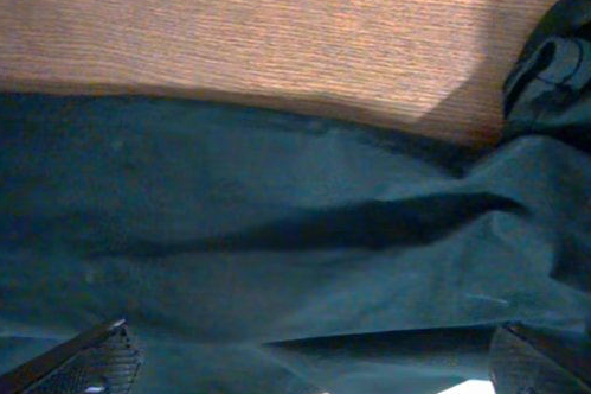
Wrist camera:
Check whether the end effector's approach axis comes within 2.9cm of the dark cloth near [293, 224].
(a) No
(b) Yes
a
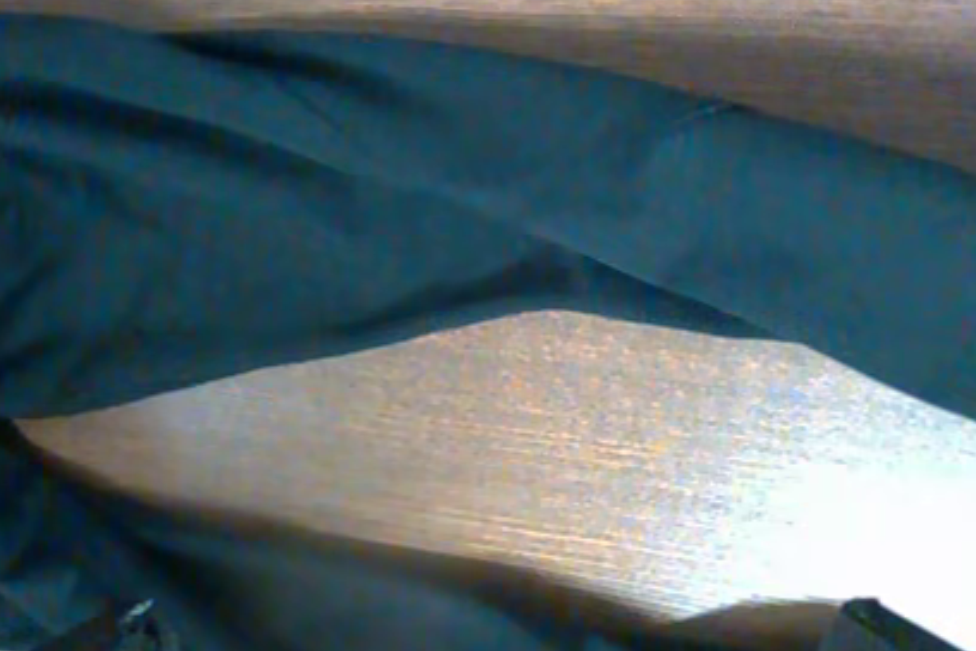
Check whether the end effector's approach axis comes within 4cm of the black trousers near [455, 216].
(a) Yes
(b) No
a
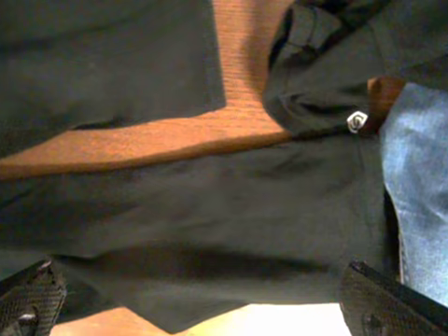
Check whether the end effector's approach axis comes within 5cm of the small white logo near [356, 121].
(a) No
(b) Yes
a
